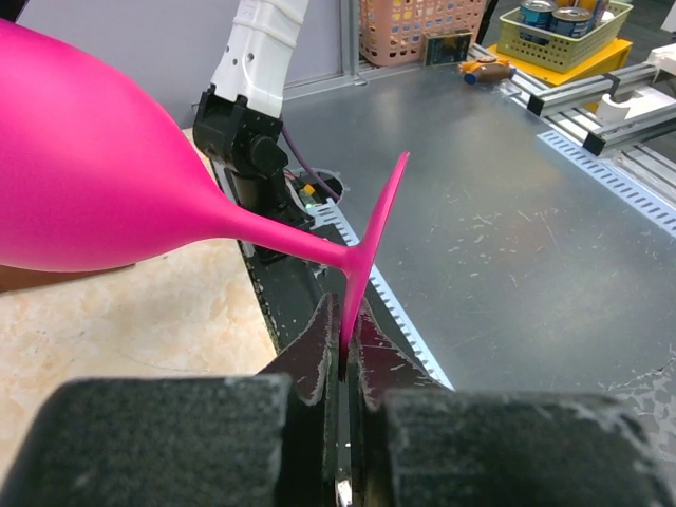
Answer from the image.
Are the camera and the surface at (207,105) separated by more than 13 inches?
Yes
Find the depth of the surface at (76,172). (Unit: inches)
4.3
If I'm looking through this camera, how far away is the surface at (628,203)? (Unit: inches)
20.3
